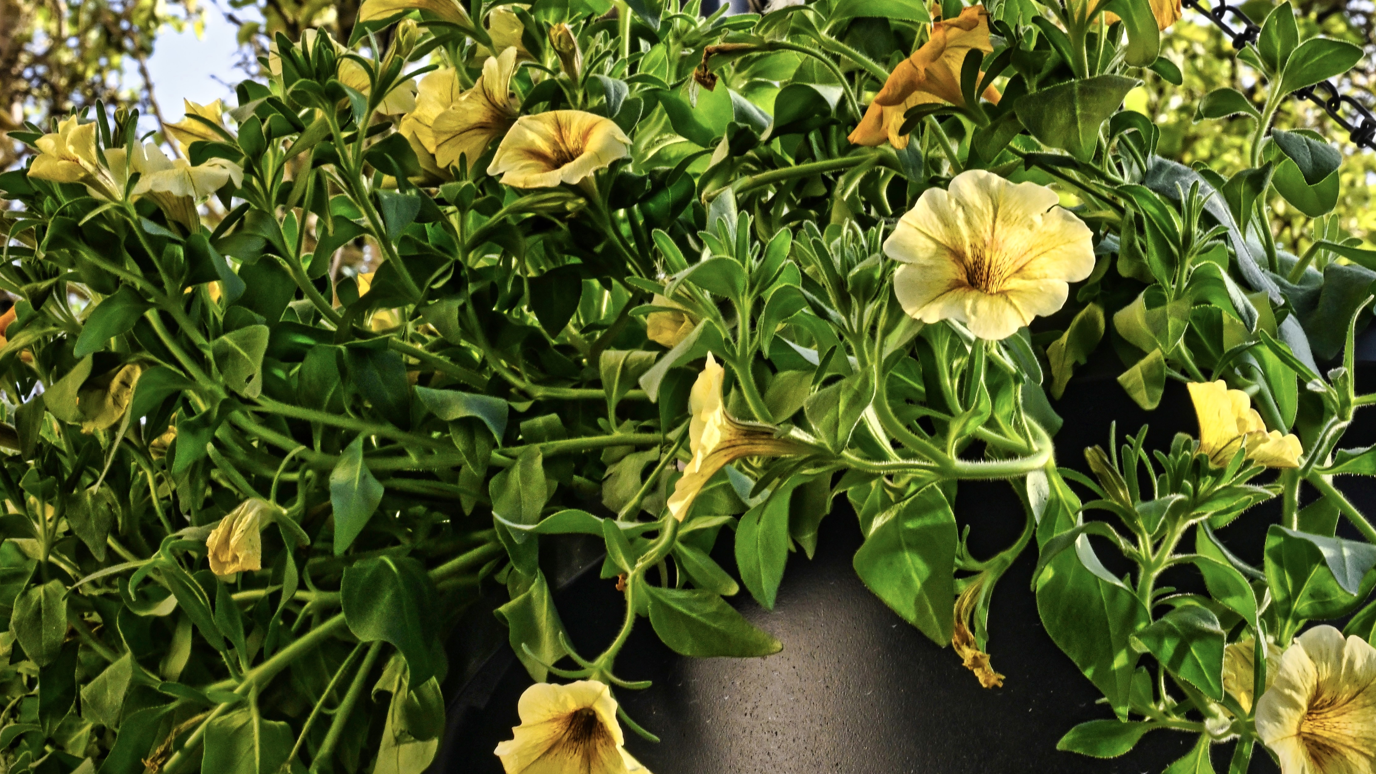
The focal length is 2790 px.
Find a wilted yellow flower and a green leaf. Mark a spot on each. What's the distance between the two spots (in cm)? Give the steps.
Wilted yellow flower: pixel (1341, 730), depth ≈ 75.1 cm
Green leaf: pixel (1087, 604), depth ≈ 75.9 cm
Gap in the image plane ≈ 7.5 cm
Depth gap = 75.9 - 75.1 = 0.8 cm
Straight-line distance = sqrt(gap in the image plane^2 + depth gap^2) = sqrt(7.5^2 + 0.8^2) = 7.5 cm
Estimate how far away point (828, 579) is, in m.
0.81
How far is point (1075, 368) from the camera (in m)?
0.82
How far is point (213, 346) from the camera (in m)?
0.86
